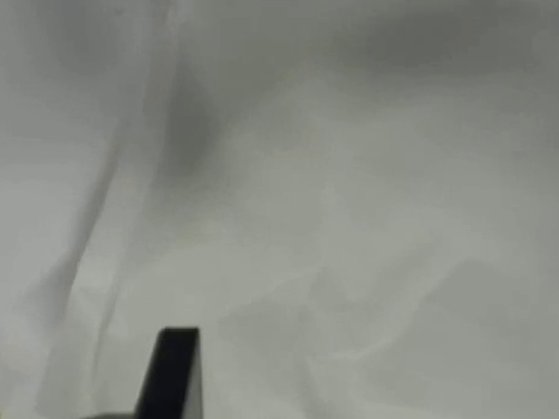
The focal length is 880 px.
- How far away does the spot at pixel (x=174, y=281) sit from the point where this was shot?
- It's about 211 millimetres away.
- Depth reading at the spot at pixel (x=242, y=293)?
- The depth is 209 millimetres.
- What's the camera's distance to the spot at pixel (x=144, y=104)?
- Close to 203 millimetres.
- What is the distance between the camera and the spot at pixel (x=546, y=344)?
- The spot at pixel (x=546, y=344) sits about 200 millimetres away.
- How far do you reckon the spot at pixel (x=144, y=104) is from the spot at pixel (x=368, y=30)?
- About 53 millimetres, straight-line.
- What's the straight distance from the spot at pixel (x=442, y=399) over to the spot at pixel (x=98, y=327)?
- They're about 85 millimetres apart.
